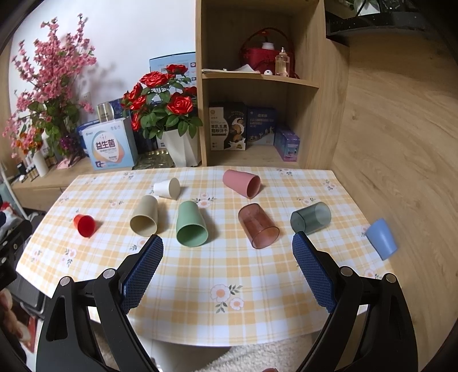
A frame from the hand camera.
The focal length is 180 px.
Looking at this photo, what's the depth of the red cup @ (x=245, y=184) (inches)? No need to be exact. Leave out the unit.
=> 20
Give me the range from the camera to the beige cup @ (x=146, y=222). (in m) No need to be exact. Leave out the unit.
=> 0.44
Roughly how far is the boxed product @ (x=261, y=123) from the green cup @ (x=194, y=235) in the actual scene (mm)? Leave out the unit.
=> 676
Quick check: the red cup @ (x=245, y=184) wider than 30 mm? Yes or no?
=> yes
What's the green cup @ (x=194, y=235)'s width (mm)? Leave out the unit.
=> 63
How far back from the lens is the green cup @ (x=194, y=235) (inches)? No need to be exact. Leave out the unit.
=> 16
